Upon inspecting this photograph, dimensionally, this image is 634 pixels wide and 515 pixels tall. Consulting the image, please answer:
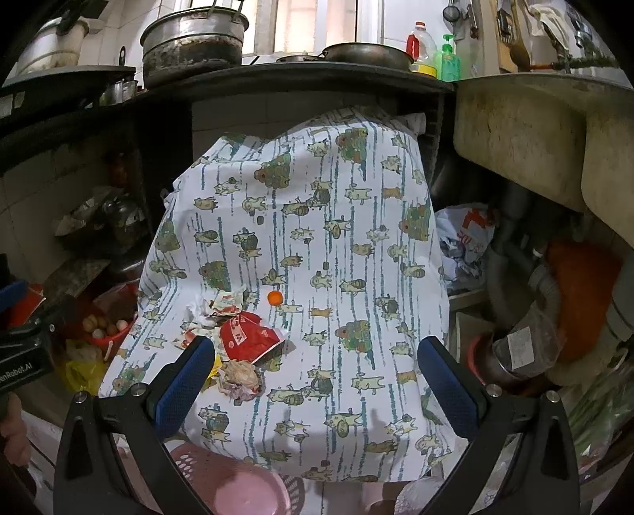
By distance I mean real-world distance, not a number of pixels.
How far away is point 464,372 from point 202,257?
0.482 meters

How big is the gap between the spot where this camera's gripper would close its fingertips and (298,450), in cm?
24.7

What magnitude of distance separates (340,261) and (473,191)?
1.674 feet

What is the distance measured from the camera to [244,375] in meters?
0.298

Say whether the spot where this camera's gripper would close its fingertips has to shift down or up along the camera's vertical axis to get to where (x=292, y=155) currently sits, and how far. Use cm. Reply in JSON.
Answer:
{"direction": "up", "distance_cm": 23.5}

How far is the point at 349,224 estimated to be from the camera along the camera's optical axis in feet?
1.564

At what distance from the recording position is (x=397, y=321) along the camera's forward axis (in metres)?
0.457

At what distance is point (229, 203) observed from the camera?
0.412 m

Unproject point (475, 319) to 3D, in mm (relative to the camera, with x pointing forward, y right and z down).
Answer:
(590, 463, 153)

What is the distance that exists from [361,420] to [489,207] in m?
0.579

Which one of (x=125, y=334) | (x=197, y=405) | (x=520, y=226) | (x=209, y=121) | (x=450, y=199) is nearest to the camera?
(x=197, y=405)

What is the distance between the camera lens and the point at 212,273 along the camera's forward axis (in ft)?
1.569

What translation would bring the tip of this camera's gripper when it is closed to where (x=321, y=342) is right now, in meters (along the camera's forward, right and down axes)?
(0.286, 0.008, 0.096)

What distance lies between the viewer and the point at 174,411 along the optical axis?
6.6 centimetres

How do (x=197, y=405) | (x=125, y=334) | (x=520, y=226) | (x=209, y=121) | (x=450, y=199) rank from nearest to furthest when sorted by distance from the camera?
1. (x=197, y=405)
2. (x=520, y=226)
3. (x=125, y=334)
4. (x=450, y=199)
5. (x=209, y=121)

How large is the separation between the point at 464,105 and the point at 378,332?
1.617ft

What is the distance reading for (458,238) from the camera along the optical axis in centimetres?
53.6

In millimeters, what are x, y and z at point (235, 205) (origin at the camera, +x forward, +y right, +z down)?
(418, -149, -112)

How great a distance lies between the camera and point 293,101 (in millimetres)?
674

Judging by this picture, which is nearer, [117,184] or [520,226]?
[520,226]

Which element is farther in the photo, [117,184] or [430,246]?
[117,184]

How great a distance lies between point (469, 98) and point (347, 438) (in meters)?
0.617

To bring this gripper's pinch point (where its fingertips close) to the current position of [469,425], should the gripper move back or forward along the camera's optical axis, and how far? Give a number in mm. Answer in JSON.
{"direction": "back", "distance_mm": 72}

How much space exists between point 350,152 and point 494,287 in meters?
0.474

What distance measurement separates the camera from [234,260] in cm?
46.5

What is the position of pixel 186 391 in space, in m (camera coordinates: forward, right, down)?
(0.078, -0.052, 0.050)

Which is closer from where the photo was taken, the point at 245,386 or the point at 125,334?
the point at 245,386
